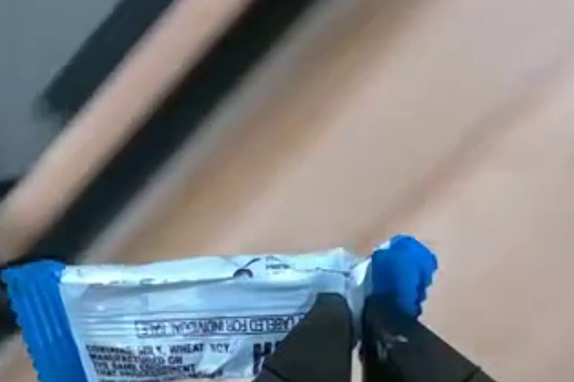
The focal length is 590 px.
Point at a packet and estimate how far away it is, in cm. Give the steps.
Pixel: (135, 337)
Edges: (25, 343), (434, 261)
Size in the image = sqrt((434 - 25)^2 + (343 - 261)^2) = 417 px
Real size: about 7.7 cm
Distance from the camera = focal length * real size / size in the image = 590 * 7.7 / 417 = 10.9 cm
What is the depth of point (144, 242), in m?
0.276
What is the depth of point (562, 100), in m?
0.245
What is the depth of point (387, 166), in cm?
25.7
